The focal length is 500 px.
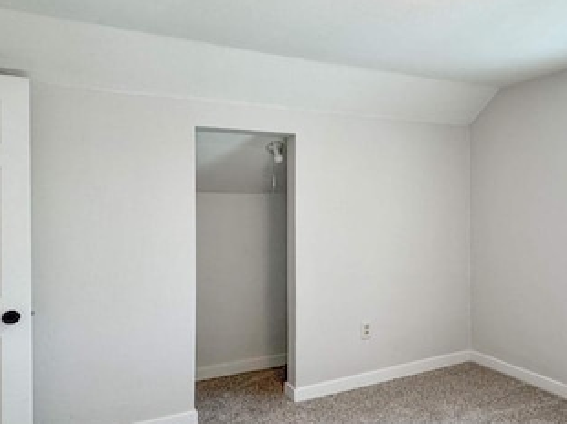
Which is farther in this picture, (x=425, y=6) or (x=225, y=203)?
(x=225, y=203)

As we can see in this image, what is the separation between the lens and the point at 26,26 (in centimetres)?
271

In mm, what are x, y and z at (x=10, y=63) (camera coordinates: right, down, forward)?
(-1318, -744, 2899)

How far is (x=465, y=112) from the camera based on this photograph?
384 cm

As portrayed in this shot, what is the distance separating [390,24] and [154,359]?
7.68 ft

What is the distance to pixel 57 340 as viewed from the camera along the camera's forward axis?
119 inches

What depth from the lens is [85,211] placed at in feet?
10.1

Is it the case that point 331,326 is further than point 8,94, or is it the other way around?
point 331,326

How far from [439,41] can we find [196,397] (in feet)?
9.44

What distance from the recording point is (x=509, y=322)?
3.57 m

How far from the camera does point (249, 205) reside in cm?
425

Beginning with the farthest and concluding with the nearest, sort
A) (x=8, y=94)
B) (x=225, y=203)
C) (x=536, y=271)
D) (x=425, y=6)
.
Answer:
(x=225, y=203), (x=536, y=271), (x=8, y=94), (x=425, y=6)

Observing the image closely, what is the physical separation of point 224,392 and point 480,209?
2.44 meters

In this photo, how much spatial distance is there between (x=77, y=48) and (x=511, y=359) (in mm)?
3471

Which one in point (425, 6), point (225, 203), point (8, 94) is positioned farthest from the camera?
point (225, 203)

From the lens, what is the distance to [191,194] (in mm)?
3260

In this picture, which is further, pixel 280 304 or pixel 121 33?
pixel 280 304

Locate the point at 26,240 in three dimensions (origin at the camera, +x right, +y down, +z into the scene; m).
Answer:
(-1.22, 0.15, 2.80)

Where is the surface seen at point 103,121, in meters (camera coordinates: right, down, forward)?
(-0.96, -0.50, 3.10)

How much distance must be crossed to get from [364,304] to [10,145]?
2354 mm

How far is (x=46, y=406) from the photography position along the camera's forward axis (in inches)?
117

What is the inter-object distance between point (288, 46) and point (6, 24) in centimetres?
131

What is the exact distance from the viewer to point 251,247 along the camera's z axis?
4256 mm
